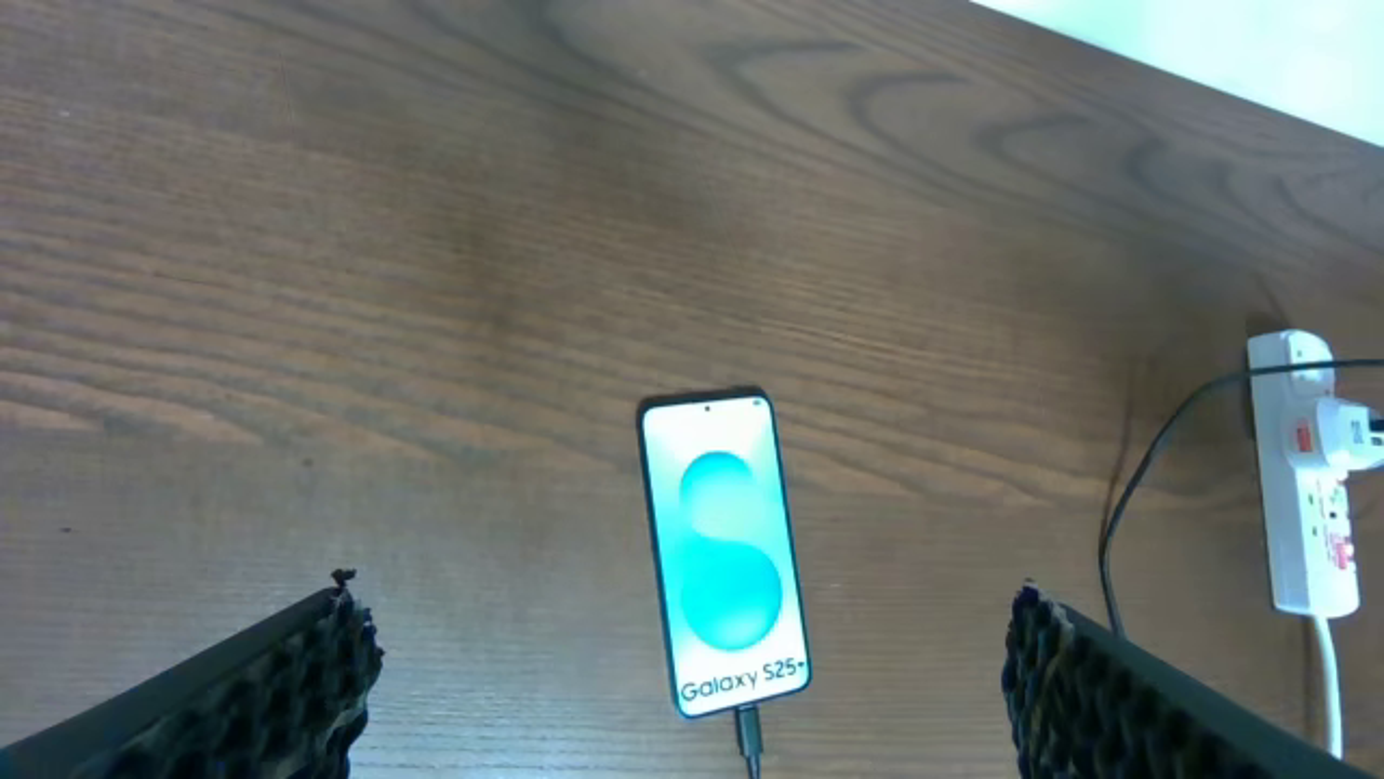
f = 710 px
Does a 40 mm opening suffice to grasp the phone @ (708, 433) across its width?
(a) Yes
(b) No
b
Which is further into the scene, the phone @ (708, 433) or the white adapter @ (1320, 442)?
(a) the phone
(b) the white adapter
b
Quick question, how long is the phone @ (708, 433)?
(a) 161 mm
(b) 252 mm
a
